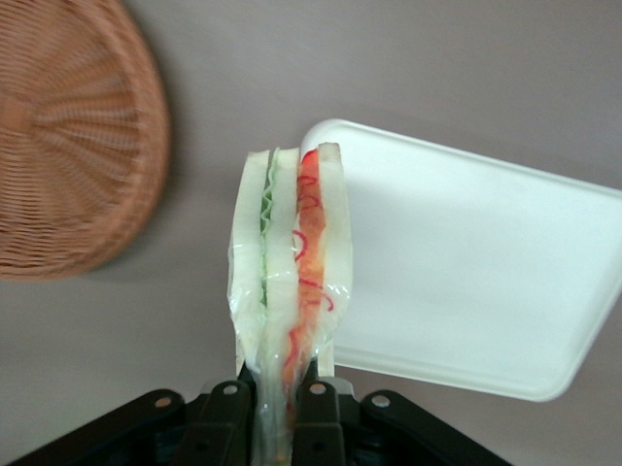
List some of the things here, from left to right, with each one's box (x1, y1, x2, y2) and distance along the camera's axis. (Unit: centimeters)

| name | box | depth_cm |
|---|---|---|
| brown wicker basket | [0, 0, 169, 280] | 34.4 |
| white plastic tray | [302, 119, 622, 401] | 41.5 |

